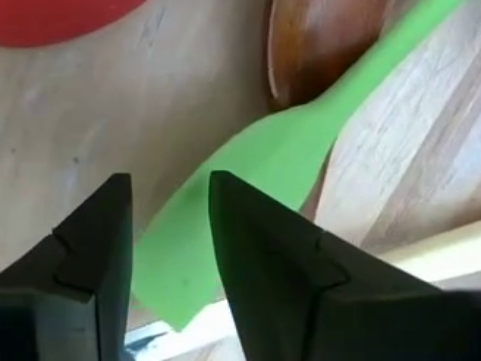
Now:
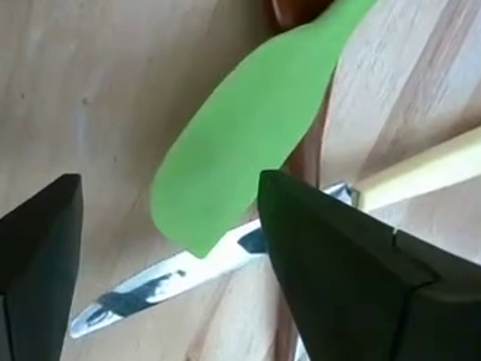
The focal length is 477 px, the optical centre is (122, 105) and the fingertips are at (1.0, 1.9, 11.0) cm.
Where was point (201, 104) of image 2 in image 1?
[191, 173]
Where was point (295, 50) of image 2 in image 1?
[292, 126]
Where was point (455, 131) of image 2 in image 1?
[460, 220]
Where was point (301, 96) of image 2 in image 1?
[295, 171]
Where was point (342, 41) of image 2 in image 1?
[342, 120]
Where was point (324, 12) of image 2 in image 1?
[324, 94]
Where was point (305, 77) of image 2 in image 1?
[301, 152]
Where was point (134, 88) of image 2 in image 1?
[125, 150]
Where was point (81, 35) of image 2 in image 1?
[77, 95]
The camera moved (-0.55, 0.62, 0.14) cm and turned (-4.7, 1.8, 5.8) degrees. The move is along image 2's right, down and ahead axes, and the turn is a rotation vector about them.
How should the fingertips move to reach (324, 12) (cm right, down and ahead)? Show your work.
Match in image 1: (324, 94)
Lens distortion: small
Corrected for the turn = (324, 94) rotated by (4.7, -1.8, -5.8) degrees = (304, 36)
Parallax in y = 36 − 12 = 24 px
Pixels from centre = 36 − 105 = -69 px
Depth = (focal length × move down − pixels from centre × move ahead) ÷ parallax = (477 × 0.62 − (-69) × 0.14) ÷ 24 = (295.74 − (-9.66)) ÷ 24 = 305.4 ÷ 24 = 12.7 cm
Right of the camera = (x − centre x) × depth ÷ focal length = (324 − 122) × 12.7 ÷ 477 = 5.4 cm
Down from the camera = (y − centre y) × depth ÷ focal length = (12 − 105) × 12.7 ÷ 477 = -2.5 cm
From the fingertips = (right, down, depth) − fingertips = (5.4, -2.5, 12.7) − (1.0, 1.9, 11.0) = (4.4, -4.4, 1.7) cm
Is that point where the fingertips would close? no
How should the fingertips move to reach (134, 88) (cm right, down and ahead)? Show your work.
Match in image 1: (125, 150)
Lens distortion: small
Corrected for the turn = (125, 150) rotated by (4.7, -1.8, -5.8) degrees = (113, 111)
Parallax in y = 111 − 88 = 23 px
Pixels from centre = 111 − 105 = 6 px
Depth = (focal length × move down − pixels from centre × move ahead) ÷ parallax = (477 × 0.62 − 6 × 0.14) ÷ 23 = (295.74 − 0.84) ÷ 23 = 294.9 ÷ 23 = 12.8 cm
Right of the camera = (x − centre x) × depth ÷ focal length = (134 − 122) × 12.8 ÷ 477 = 0.3 cm
Down from the camera = (y − centre y) × depth ÷ focal length = (88 − 105) × 12.8 ÷ 477 = -0.5 cm
From the fingertips = (right, down, depth) − fingertips = (0.3, -0.5, 12.8) − (1.0, 1.9, 11.0) = (-0.7, -2.4, 1.8) cm
Is that point where the fingertips would close? no
